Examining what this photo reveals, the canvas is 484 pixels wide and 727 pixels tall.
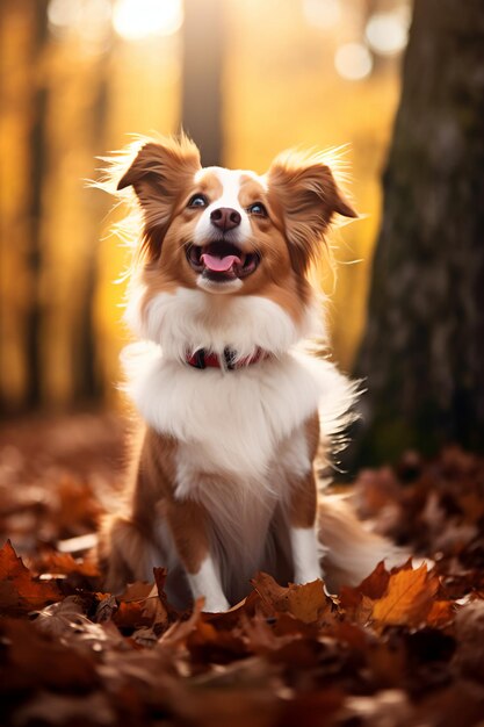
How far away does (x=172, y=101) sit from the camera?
17.4 meters

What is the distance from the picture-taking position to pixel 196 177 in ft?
12.0

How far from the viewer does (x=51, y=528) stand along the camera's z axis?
5246mm

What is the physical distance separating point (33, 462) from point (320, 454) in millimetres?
6994

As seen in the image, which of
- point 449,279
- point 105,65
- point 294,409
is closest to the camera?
point 294,409

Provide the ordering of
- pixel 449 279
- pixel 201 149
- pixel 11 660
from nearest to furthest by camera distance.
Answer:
pixel 11 660 < pixel 449 279 < pixel 201 149

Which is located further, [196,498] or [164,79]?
[164,79]

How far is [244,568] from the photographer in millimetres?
3689

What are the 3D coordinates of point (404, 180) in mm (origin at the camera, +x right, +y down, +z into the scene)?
(1087, -1223, 5344)

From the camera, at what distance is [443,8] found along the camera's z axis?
16.8 feet

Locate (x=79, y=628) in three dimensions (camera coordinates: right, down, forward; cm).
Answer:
(-53, 87, 261)

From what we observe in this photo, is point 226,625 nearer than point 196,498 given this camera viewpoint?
Yes

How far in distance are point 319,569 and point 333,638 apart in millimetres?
1305

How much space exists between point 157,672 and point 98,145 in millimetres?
18703

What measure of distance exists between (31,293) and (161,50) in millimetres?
6516

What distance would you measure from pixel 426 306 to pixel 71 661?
12.4 feet

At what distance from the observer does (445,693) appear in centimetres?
184

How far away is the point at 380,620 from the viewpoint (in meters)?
2.52

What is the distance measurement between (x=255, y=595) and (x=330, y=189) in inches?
73.9

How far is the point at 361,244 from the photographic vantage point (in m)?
16.2

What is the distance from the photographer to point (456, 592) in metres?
3.14

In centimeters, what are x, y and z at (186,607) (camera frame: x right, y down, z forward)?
(-26, 114, 371)

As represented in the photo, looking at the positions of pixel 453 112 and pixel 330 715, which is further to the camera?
pixel 453 112
